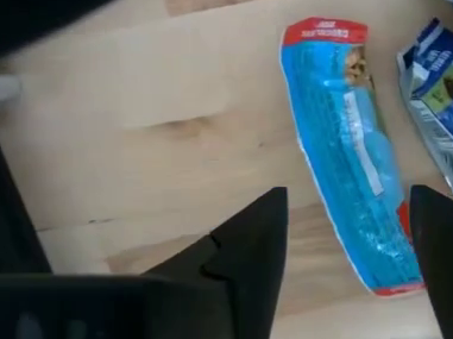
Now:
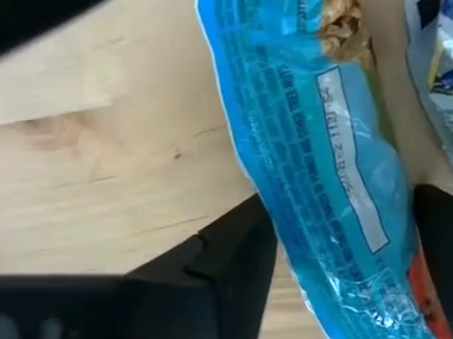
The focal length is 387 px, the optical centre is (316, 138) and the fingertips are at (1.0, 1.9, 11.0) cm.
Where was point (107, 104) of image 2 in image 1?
[221, 112]
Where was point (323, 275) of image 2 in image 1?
[346, 209]
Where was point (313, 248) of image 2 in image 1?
[340, 192]
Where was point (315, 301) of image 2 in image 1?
[342, 231]
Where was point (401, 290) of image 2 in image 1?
[393, 222]
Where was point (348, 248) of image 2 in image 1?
[361, 192]
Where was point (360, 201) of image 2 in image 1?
[366, 165]
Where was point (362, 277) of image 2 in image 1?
[369, 210]
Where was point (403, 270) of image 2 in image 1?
[394, 208]
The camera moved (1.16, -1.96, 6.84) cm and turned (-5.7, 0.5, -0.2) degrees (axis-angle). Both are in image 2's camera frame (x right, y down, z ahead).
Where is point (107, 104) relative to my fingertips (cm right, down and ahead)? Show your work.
Same point in image 1: (221, 112)
Lens distortion: small
Corrected for the turn = (221, 112) rotated by (5.7, -0.5, 0.2) degrees = (216, 72)
Disparity in x = 216 - 107 = 109 px
Pixels from centre = 216 - 316 = -100 px
Depth = (focal length · move right - pixels from centre · move ahead) / disparity = (387 · 1.16 - (-100) · 6.84) / 109 = (448.92 - (-684)) / 109 = 1132.92 / 109 = 10.4 cm
Right of the camera = (x - centre x) · depth / focal length = (107 - 316) · 10.4 / 387 = -5.6 cm
Down from the camera = (y - centre y) · depth / focal length = (104 - 138) · 10.4 / 387 = -0.9 cm
From the fingertips = (right, down, depth) - fingertips = (-5.6, -0.9, 10.4) - (1.0, 1.9, 11.0) = (-6.6, -2.8, -0.6) cm
Between the fingers? no
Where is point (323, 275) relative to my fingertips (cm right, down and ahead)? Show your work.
Same point in image 1: (346, 209)
Lens distortion: small
Corrected for the turn = (346, 209) rotated by (5.7, -0.5, 0.2) degrees = (342, 170)
Disparity in y = 170 - 275 = -105 px
Pixels from centre = 170 - 138 = 32 px
Depth = (focal length · move down - pixels from centre · move ahead) / disparity = (387 · (-1.96) - 32 · 6.84) / (-105) = (-758.52 - 218.88) / (-105) = -977.4 / (-105) = 9.3 cm
Right of the camera = (x - centre x) · depth / focal length = (323 - 316) · 9.3 / 387 = 0.2 cm
Down from the camera = (y - centre y) · depth / focal length = (275 - 138) · 9.3 / 387 = 3.3 cm
From the fingertips = (right, down, depth) - fingertips = (0.2, 3.3, 9.3) - (1.0, 1.9, 11.0) = (-0.8, 1.4, -1.7) cm
Between the fingers? yes
